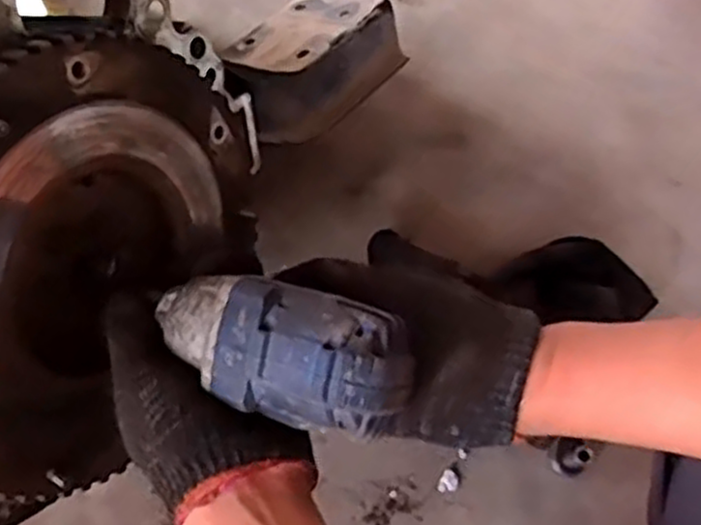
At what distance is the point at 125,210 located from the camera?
16.43 inches

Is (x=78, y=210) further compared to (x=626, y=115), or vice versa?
(x=626, y=115)

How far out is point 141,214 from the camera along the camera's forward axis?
0.425 m

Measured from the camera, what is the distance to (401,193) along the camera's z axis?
830 mm

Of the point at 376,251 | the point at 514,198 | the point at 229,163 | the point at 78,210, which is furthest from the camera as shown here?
the point at 514,198

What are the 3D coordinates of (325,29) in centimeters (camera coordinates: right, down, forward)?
(-2.7, -23.7, 76.8)

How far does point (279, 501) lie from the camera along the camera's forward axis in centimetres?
35.0

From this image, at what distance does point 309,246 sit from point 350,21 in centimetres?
23.4

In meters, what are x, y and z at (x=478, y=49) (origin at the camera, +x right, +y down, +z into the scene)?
(0.150, -0.259, 0.944)

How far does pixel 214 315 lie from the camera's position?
14.34 inches

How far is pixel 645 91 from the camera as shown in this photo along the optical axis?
3.120ft

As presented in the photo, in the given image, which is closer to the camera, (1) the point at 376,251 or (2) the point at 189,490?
(2) the point at 189,490

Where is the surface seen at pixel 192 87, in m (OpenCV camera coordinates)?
(-0.091, -0.101, 0.428)

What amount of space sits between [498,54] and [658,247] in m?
0.284

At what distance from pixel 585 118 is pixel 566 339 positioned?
1.978 feet

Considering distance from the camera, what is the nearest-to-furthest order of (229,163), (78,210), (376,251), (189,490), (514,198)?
(189,490)
(78,210)
(229,163)
(376,251)
(514,198)

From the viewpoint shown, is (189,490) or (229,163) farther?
(229,163)

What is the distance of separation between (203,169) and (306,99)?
0.993ft

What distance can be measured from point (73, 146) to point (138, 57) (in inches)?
2.32

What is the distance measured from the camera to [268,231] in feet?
2.580

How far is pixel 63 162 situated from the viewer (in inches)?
14.62

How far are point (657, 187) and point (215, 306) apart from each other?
2.230 ft

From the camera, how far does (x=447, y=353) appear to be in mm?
381
